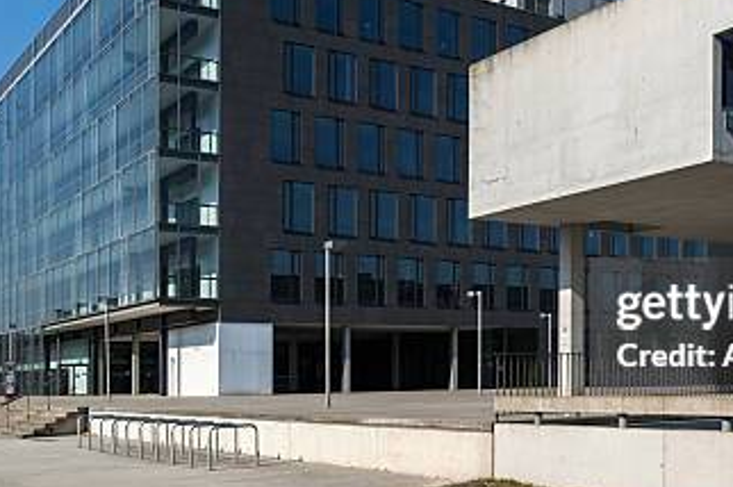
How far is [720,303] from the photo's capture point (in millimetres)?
17206

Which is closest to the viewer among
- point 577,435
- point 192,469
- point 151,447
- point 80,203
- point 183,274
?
point 577,435

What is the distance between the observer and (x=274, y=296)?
5805 centimetres

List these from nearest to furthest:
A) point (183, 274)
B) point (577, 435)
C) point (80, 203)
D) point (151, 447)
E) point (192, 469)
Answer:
point (577, 435)
point (192, 469)
point (151, 447)
point (183, 274)
point (80, 203)

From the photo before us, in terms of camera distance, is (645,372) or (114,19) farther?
(114,19)

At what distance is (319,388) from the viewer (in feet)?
210

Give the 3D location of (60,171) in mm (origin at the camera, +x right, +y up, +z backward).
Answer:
(-17836, 4244, -71753)

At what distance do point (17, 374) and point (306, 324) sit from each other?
3106 centimetres

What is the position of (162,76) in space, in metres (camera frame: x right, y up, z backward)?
(-9.31, 7.69, -55.58)

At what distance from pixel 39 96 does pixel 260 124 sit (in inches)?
993

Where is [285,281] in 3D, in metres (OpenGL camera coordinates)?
(-3.87, -1.79, -58.63)

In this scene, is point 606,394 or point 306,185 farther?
point 306,185

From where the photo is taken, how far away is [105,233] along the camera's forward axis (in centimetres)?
6249

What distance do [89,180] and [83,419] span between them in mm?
30188

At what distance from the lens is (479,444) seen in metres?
18.7

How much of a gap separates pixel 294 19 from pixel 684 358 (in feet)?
148

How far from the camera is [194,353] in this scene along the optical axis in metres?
58.2

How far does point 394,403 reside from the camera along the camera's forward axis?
1574 inches

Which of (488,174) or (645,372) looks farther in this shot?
(488,174)

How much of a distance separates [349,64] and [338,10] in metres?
2.86

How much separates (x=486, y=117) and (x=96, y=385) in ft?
162

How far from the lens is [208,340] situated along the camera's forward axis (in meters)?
56.9

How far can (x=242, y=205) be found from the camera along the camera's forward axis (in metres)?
57.0
